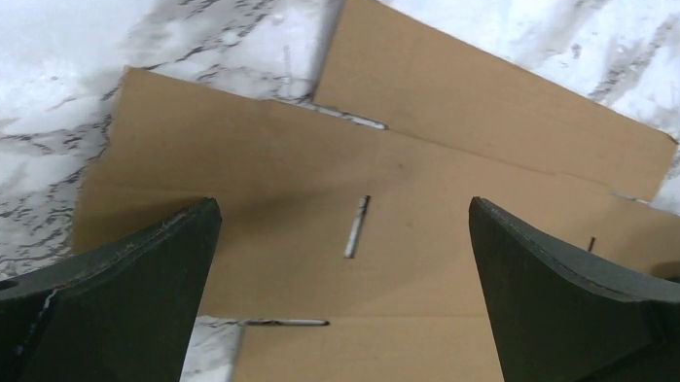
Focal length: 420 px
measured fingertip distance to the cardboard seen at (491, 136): 10.4 cm
